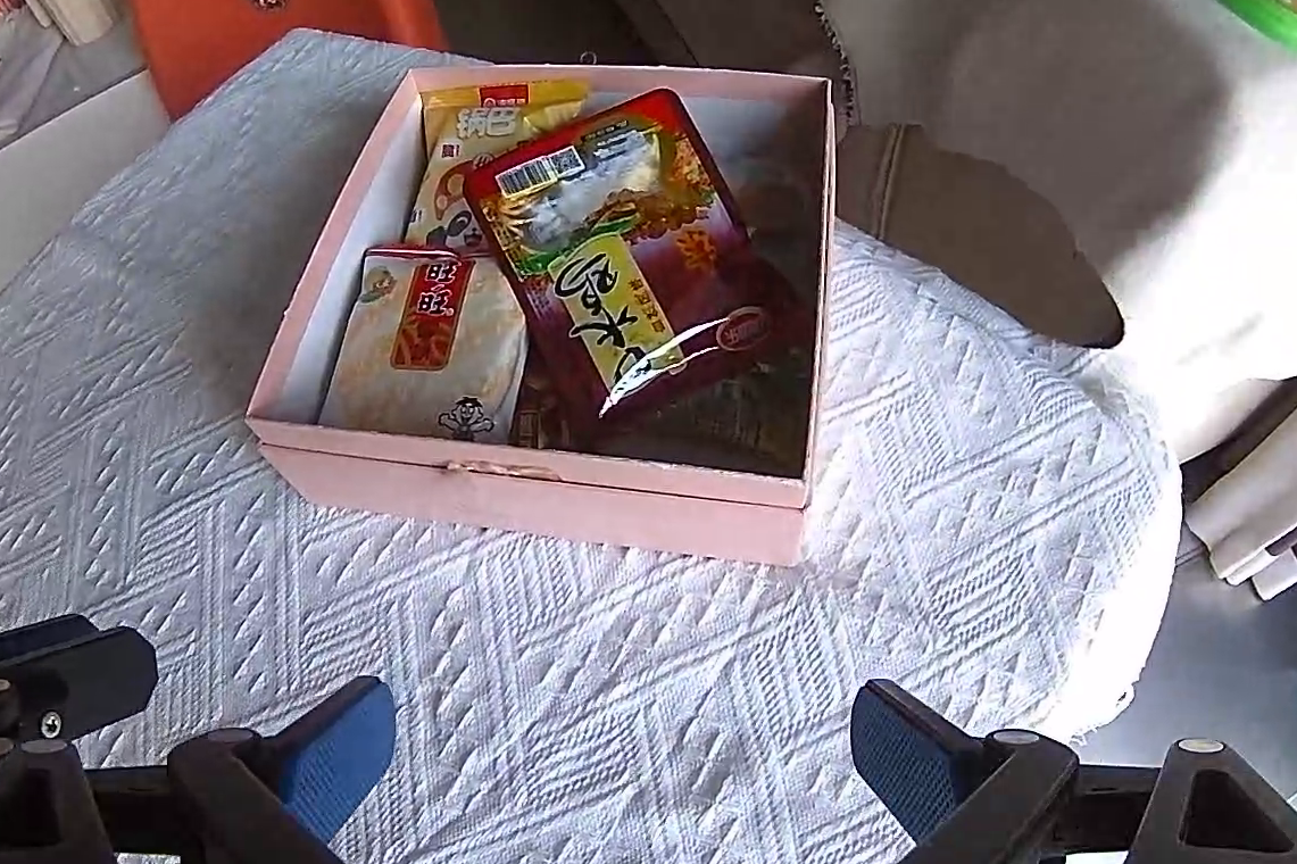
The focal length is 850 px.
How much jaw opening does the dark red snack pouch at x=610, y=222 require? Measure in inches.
For the dark red snack pouch at x=610, y=222, the width is 3.6 inches.

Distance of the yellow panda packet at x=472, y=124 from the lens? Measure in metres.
The yellow panda packet at x=472, y=124 has a depth from the camera of 0.355 metres.

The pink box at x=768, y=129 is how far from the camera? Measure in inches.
From the viewpoint of this photo, the pink box at x=768, y=129 is 13.9 inches away.

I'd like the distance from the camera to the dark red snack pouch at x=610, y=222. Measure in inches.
The dark red snack pouch at x=610, y=222 has a depth from the camera of 12.4 inches.

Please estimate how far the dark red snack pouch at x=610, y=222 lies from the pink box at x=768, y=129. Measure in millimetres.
The segment joining the dark red snack pouch at x=610, y=222 and the pink box at x=768, y=129 has a length of 100 millimetres.

